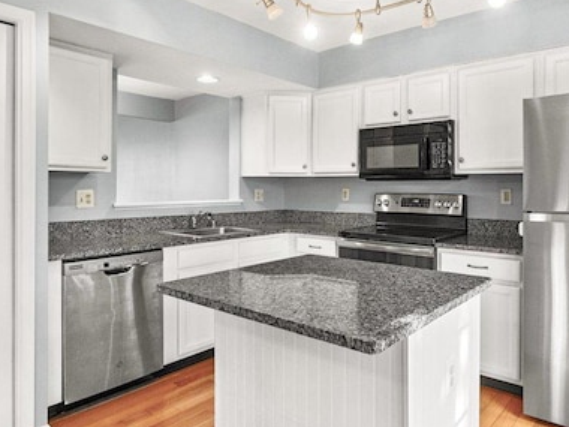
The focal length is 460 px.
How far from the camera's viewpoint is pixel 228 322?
1.68 metres

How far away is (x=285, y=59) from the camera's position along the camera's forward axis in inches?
147

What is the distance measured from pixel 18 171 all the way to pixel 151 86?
3327 millimetres

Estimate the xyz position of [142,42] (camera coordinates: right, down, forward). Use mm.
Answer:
(-842, -1015, 2765)

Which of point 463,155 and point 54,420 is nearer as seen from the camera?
point 54,420

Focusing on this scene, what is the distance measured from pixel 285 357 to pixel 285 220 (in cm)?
319

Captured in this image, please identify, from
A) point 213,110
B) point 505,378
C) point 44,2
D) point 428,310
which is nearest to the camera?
point 428,310

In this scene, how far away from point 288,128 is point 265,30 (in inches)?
35.3

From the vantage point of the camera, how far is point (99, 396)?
272cm

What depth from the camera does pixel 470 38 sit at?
317 centimetres

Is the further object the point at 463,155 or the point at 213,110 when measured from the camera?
the point at 213,110

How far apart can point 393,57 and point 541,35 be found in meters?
1.05

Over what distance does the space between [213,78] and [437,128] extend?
1760 millimetres

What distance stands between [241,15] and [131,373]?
2.48 metres

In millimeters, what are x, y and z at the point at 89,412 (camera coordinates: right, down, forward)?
(-1113, 1138, 2583)

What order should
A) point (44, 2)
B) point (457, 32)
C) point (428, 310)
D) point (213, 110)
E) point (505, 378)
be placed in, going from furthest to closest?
point (213, 110) → point (457, 32) → point (505, 378) → point (44, 2) → point (428, 310)

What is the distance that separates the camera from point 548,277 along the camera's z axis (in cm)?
233

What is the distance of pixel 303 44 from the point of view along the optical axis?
12.7ft

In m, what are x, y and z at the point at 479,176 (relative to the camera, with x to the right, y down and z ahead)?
(1.45, -0.27, 3.37)

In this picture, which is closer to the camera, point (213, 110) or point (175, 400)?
point (175, 400)

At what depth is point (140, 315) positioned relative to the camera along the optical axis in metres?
2.85

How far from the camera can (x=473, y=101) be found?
3084 mm

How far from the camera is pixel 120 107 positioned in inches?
220
